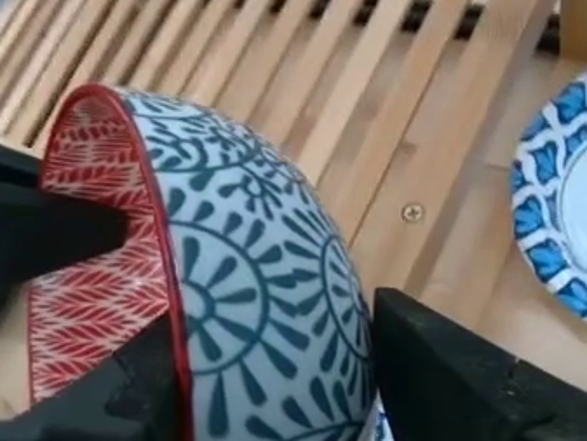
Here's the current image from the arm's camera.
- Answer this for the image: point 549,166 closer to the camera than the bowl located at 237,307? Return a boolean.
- False
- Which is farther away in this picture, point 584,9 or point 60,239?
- I think point 584,9.
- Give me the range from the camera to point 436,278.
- 39.5 centimetres from the camera.
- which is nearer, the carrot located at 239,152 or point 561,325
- I don't see any carrot in this image.
